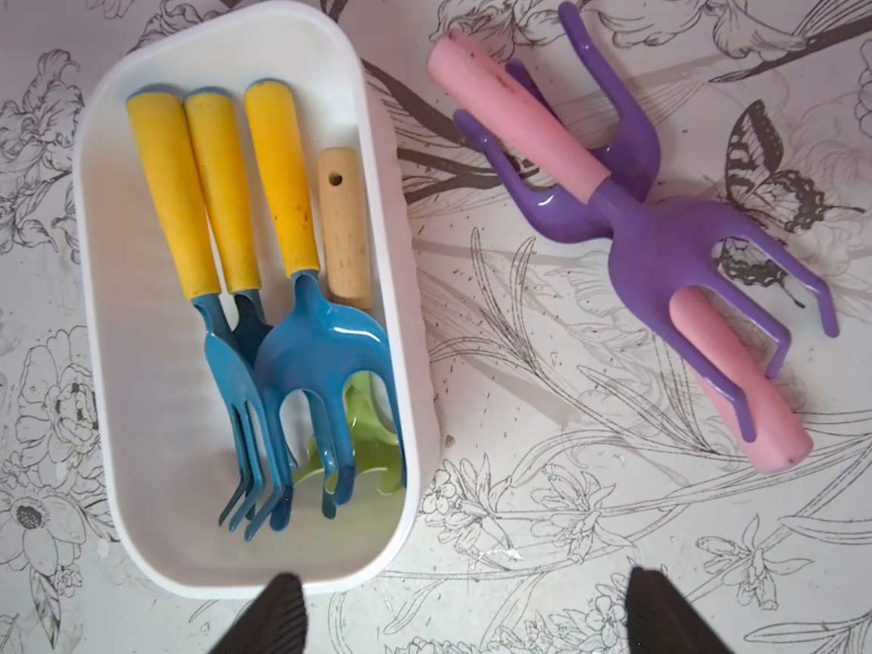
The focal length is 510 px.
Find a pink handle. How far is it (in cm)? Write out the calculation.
Pixel: (466, 73)
Endpoints: (435, 44), (594, 189)
Size in pixels = √((594 - 435)² + (189 - 44)²) = 215 px
Physical size ≈ 9.7 cm
Distance = focal length × physical size / size in pixels = 510 × 9.7 / 215 = 23.0 cm
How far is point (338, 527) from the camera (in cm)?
25.0
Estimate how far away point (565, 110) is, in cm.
25.8
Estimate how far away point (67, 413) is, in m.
0.34
